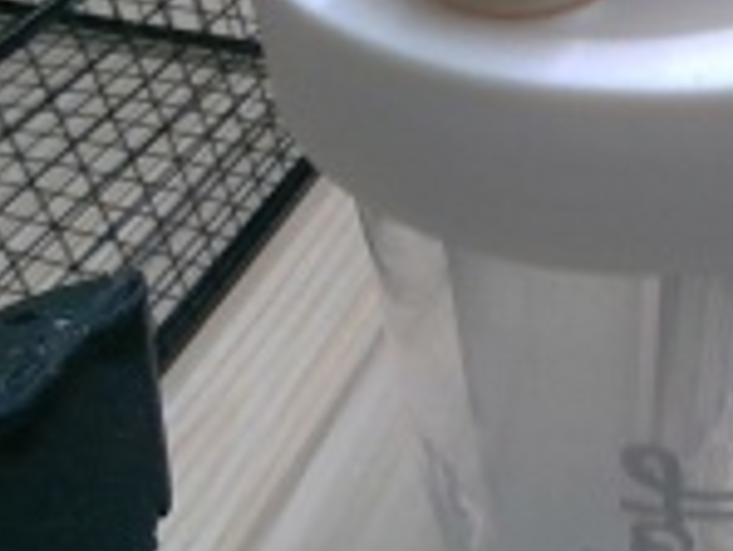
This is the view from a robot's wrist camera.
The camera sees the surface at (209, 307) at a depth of 12.3 in.
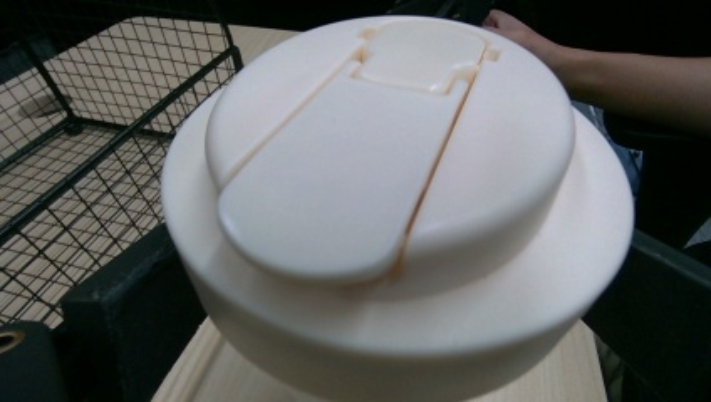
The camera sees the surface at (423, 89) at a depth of 2.4 in.
